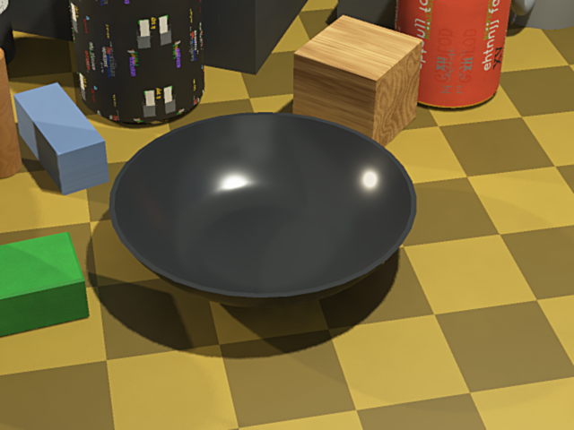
how about the cube seen at (359, 78), is it farther than 130 cm from the camera
[1] No
[2] Yes
Answer: 1
Which is farther out, the bowl seen at (263, 208) or the spot at (368, 12)?
[1] the spot at (368, 12)
[2] the bowl seen at (263, 208)
Answer: 1
The spot at (244, 66) or the block seen at (62, 138): which one is farther away from the camera?
[1] the spot at (244, 66)
[2] the block seen at (62, 138)
Answer: 1
what is distance of the spot at (181, 134) to the camera
[1] 35.8 cm
[2] 67.6 cm
[3] 18.9 cm
Answer: 2
The spot at (211, 191) — depth?
[1] 67.9 cm
[2] 307.6 cm
[3] 112.3 cm
[4] 185.8 cm
Answer: 1
Camera distance of the spot at (469, 67)?
[1] 109.9 cm
[2] 74.5 cm
Answer: 2
